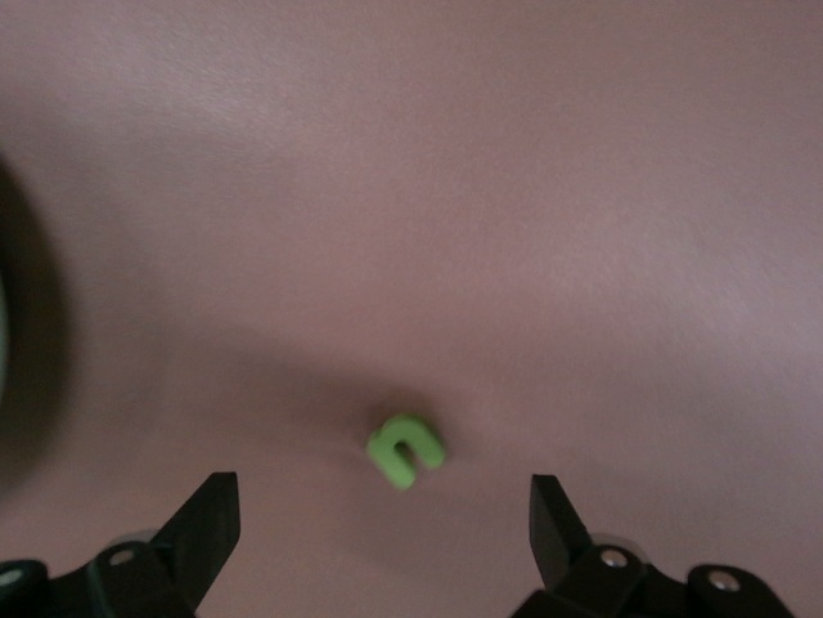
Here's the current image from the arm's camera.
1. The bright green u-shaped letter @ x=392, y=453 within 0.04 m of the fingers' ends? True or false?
true
